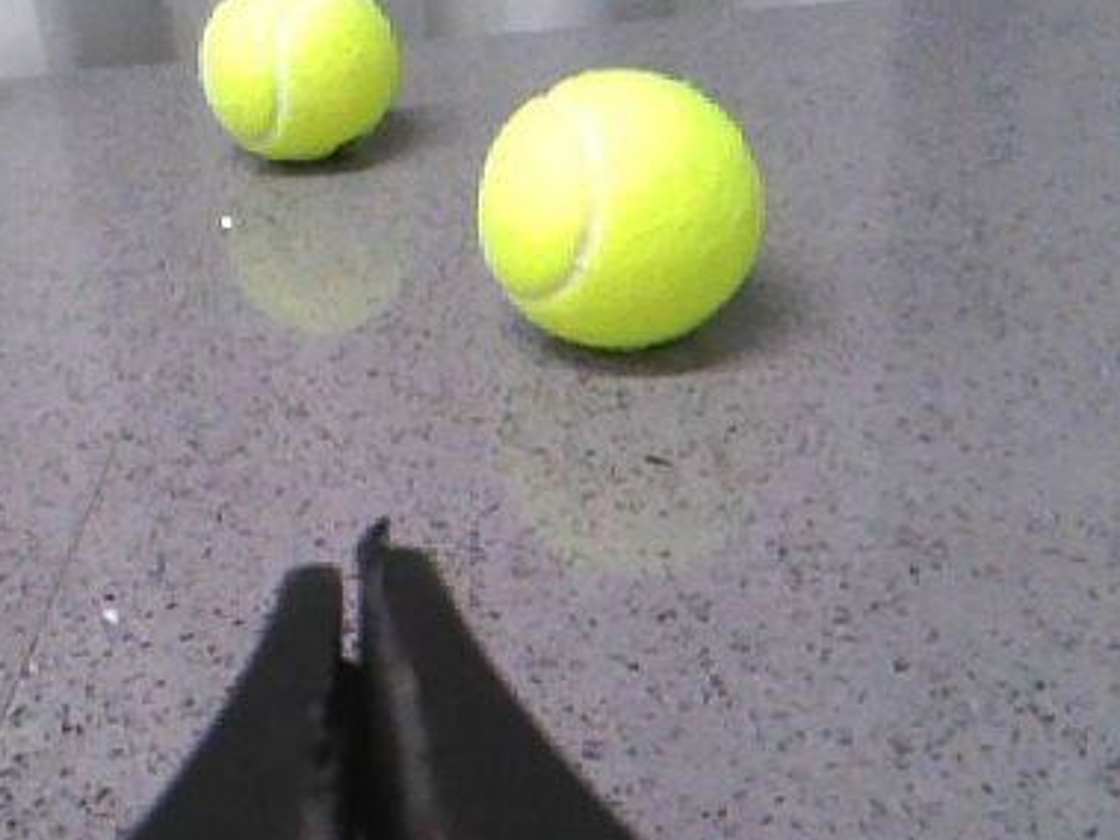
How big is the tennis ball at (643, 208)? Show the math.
Physical size ≈ 6.6 cm
Endpoints: (480, 208), (763, 208)
Apparent size = 763 - 480 = 283 px
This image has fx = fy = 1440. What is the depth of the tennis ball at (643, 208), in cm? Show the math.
Depth = focal length · physical size / apparent size = 1440 · 6.6 / 283 = 33.6 cm
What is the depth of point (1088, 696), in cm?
22.7
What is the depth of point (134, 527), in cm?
30.3
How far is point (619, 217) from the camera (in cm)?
32.2
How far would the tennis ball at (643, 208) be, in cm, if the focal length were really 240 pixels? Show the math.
Depth = focal length · physical size / apparent size = 240 · 6.6 / 283 = 5.6 cm
